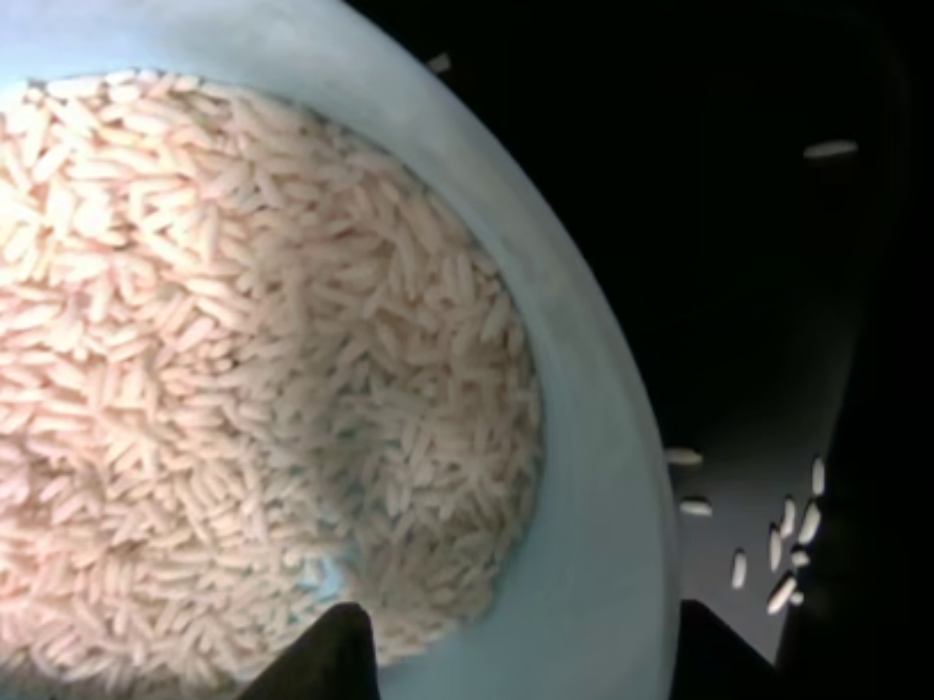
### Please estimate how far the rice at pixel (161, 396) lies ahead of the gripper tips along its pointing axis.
Roughly 0.017 meters

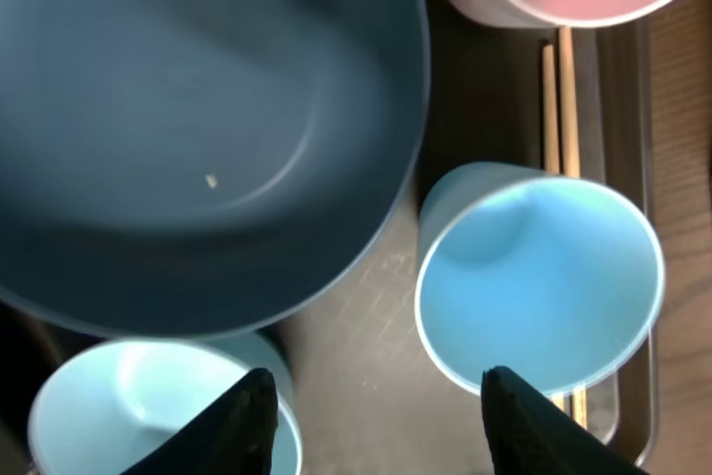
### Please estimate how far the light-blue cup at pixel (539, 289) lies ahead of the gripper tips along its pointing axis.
Roughly 0.084 meters

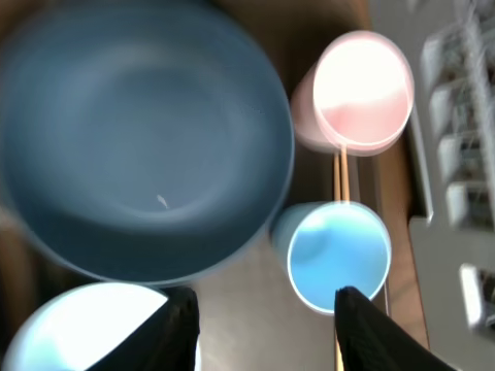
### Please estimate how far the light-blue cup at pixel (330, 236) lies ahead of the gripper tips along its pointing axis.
Roughly 0.183 meters

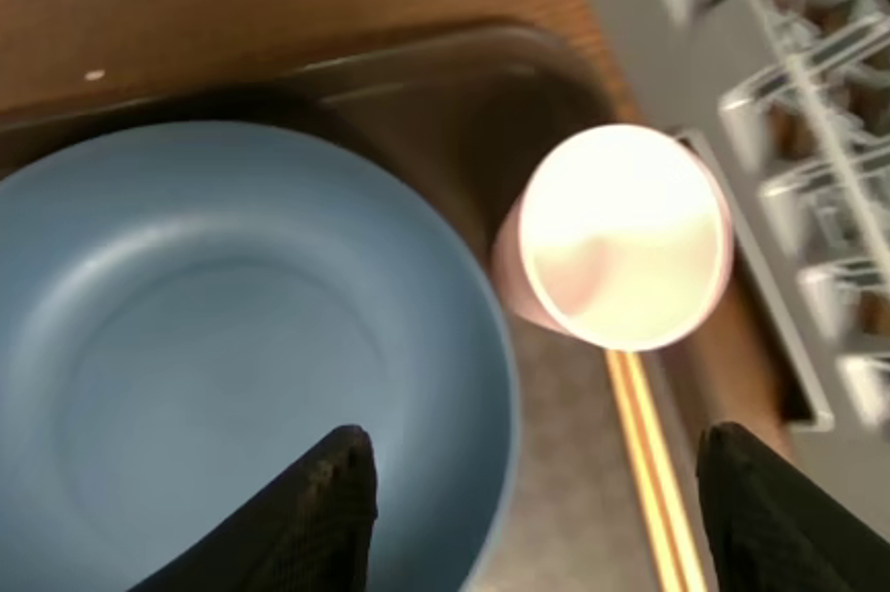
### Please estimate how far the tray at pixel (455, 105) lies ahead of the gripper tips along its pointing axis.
Roughly 0.226 meters

